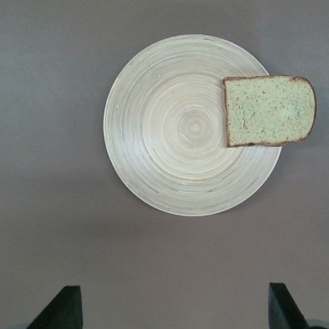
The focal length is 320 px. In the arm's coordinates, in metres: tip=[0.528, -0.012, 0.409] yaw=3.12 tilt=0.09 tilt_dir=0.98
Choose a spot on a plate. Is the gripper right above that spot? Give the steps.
Plate: at (178, 134)
Where the gripper would land: (201, 169)
Gap right in the picture ≈ -0.041 m
Gap up in the picture ≈ 0.061 m
Picture right, in the arm's axes = (cos(yaw), sin(yaw)) = (cos(3.12), sin(3.12)) = (-1.000, 0.022)
Picture up, in the arm's axes = (-sin(yaw), cos(yaw)) = (-0.022, -1.000)
Move = gap right * picture right + gap up * picture up = -0.041 * (-1.000, 0.022) + 0.061 * (-0.022, -1.000) = (0.040, -0.062) m
New position = tip + move = (0.528, -0.012) + (0.040, -0.062) = (0.568, -0.074) m
Distance to move = sqrt(0.040^2 + (-0.062)^2) = 0.074 m
Lined up (within 0.02 m)? 0.074 >= 0.02, so no
